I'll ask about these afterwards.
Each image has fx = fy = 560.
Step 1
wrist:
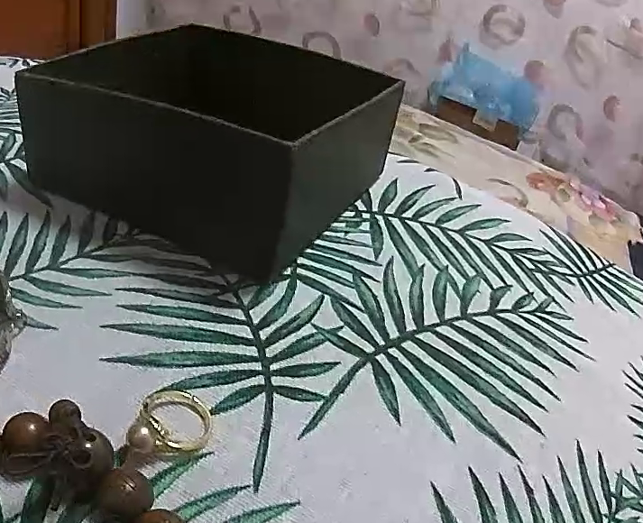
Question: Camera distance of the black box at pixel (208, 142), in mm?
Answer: 179 mm.

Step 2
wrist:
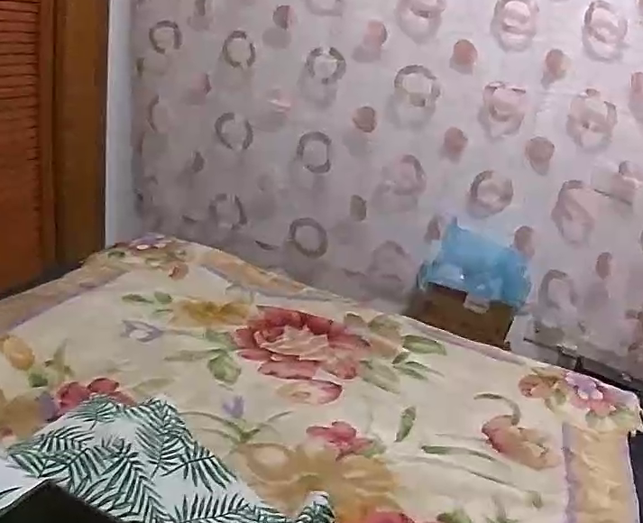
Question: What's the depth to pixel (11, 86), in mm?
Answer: 1037 mm.

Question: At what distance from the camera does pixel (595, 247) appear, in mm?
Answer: 1794 mm.

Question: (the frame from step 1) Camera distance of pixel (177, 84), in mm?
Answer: 303 mm.

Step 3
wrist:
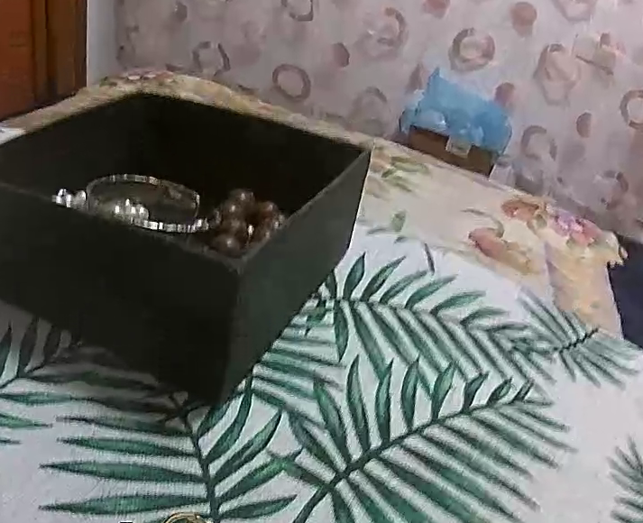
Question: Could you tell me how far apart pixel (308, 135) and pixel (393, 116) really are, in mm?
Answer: 1896 mm.

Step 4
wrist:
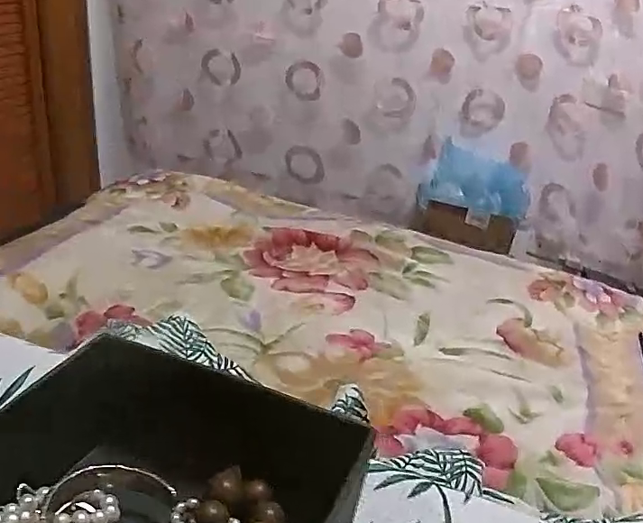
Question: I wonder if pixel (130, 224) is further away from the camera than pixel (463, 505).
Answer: Yes.

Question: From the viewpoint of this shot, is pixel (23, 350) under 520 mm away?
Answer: Yes.

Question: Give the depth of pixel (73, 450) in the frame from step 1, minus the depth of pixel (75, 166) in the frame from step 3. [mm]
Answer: -133 mm.

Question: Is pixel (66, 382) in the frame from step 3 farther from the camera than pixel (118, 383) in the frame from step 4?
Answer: No.

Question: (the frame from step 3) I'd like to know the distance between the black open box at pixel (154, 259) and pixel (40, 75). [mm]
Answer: 1340 mm.

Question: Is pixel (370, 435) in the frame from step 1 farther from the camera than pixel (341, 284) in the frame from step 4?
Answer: No.

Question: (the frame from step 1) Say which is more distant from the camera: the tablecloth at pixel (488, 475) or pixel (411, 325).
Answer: Pixel (411, 325).

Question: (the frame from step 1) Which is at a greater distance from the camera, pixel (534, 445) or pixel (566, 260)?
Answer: Pixel (566, 260).

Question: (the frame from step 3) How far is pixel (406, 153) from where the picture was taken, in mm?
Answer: 1330 mm.

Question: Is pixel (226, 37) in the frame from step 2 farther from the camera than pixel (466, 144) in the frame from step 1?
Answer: Yes.

